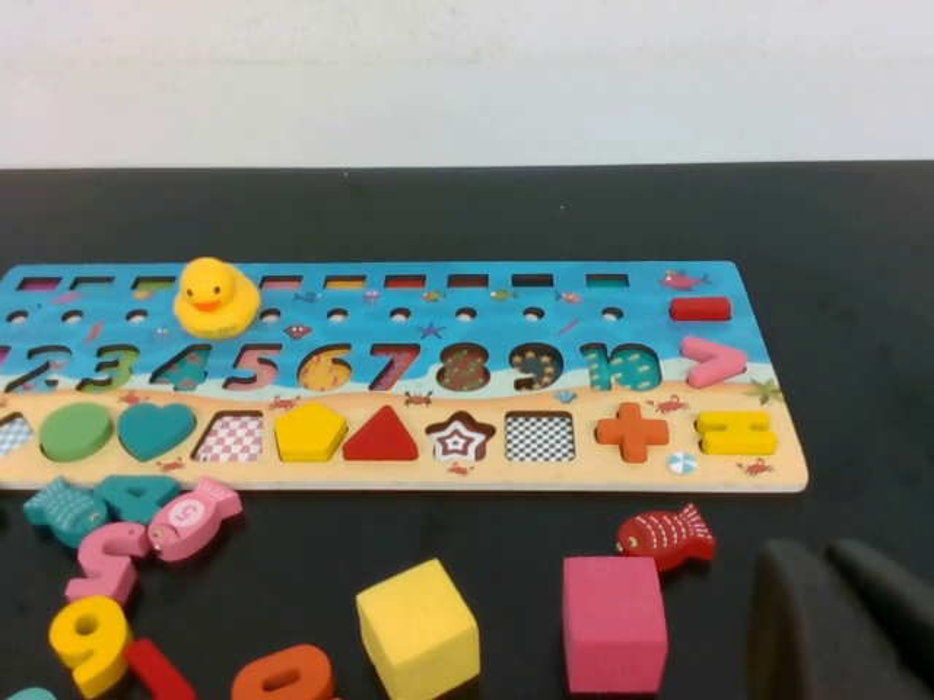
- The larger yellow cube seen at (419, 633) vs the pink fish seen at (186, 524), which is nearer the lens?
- Pretty sure it's the larger yellow cube.
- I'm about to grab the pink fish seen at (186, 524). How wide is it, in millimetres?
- Probably around 25 mm.
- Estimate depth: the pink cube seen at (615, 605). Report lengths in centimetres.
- The camera is 30.5 cm from the pink cube seen at (615, 605).
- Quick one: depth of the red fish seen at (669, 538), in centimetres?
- Roughly 36.6 cm from the viewpoint.
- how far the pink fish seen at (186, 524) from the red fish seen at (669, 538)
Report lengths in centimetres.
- 20.7 cm or so.
